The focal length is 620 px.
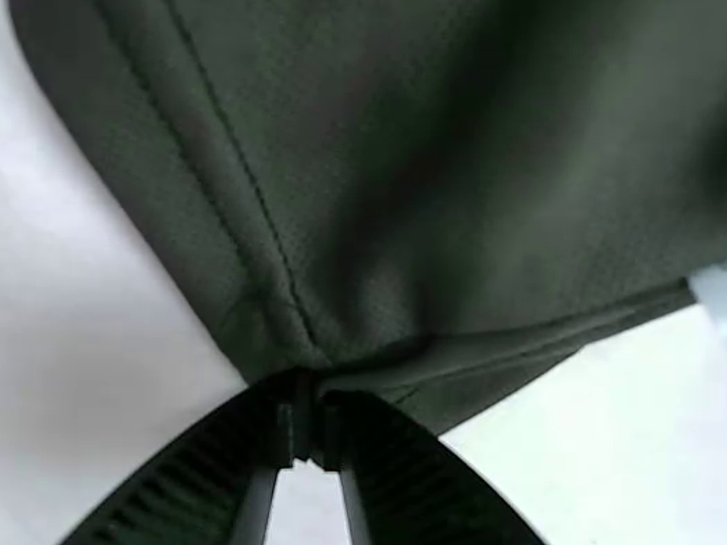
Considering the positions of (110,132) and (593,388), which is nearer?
(110,132)

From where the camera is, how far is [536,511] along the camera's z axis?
0.14m

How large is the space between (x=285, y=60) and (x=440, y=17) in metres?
0.02

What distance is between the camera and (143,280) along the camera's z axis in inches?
4.19

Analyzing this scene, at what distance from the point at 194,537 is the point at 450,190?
0.06 metres

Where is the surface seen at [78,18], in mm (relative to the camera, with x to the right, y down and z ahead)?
(-41, -36, 90)

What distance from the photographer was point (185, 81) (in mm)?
95

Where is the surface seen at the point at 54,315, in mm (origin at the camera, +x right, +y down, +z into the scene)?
(-54, 8, 108)

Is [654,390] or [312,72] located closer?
[312,72]

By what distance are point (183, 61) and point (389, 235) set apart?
41mm

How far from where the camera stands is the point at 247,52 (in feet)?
0.31

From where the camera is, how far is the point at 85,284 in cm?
10.6

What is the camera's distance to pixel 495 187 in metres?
0.10

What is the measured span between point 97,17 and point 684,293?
0.10 metres

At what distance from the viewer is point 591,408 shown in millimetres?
124

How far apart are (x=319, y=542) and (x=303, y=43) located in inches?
4.02

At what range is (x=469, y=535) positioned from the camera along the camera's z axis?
0.267 feet

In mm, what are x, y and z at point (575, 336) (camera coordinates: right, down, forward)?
(37, 11, 112)

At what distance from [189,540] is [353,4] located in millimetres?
76

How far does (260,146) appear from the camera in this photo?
0.330ft
